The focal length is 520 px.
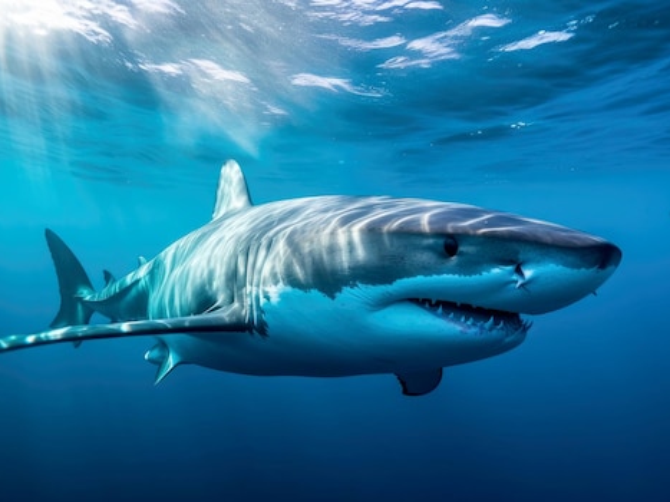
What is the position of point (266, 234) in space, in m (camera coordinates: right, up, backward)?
(-0.49, 0.12, -3.75)

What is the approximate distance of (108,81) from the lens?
52.5ft

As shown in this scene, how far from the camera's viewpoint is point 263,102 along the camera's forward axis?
1680 cm

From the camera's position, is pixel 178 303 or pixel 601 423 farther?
pixel 601 423

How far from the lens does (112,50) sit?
546 inches

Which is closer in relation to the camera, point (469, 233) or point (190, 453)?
point (469, 233)

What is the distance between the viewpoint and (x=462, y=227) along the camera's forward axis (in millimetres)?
2246

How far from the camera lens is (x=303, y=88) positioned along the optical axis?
50.7 feet

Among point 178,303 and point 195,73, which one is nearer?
point 178,303

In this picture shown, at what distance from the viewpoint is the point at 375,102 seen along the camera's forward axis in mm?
16651

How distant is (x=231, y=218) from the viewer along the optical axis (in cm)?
529

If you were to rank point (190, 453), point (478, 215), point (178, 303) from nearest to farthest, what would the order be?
point (478, 215) < point (178, 303) < point (190, 453)

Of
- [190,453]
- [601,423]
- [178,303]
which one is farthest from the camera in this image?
[601,423]

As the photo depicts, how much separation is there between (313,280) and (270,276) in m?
0.48

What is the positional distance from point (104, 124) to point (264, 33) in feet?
36.4

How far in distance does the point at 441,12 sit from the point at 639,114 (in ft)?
36.6

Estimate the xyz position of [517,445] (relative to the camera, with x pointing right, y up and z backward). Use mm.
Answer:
(7109, -7574, -19665)

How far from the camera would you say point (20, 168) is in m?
35.0

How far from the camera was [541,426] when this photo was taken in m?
22.4

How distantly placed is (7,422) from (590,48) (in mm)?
26353

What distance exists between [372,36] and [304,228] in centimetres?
998

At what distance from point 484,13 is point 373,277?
33.7ft

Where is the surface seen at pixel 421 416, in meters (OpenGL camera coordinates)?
(3.79, -7.25, -22.42)
